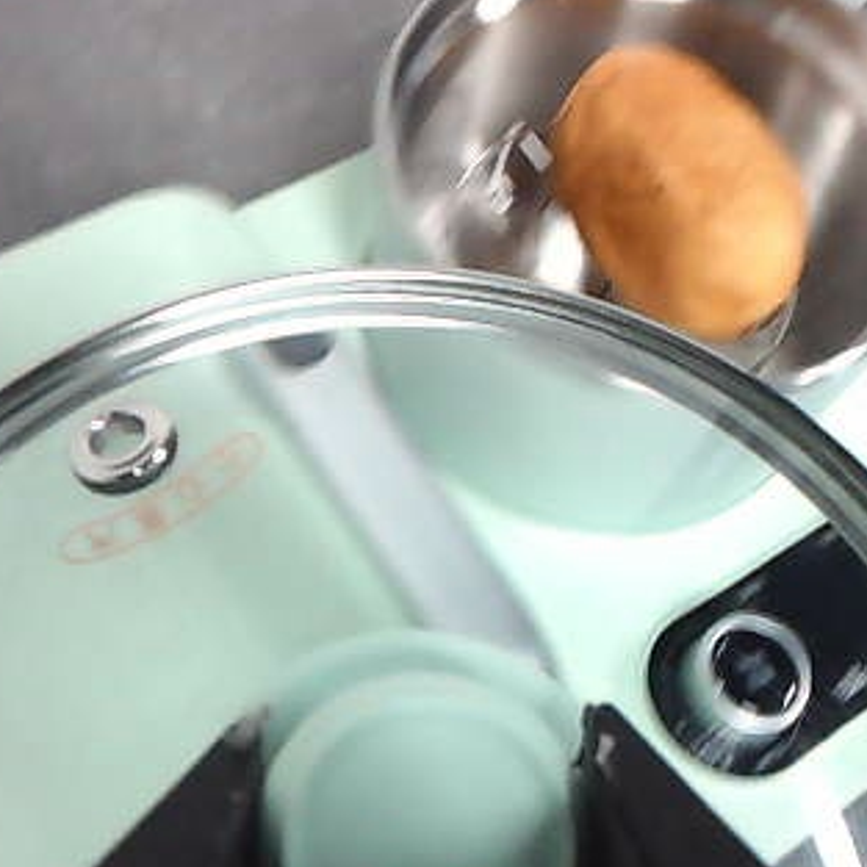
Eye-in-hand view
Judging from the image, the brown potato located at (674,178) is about 9 centimetres long.
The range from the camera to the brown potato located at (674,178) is 34 centimetres.
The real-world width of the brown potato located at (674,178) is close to 6 centimetres.
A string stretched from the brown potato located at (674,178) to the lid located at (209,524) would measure 16 centimetres.
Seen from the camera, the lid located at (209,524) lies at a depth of 33 centimetres.
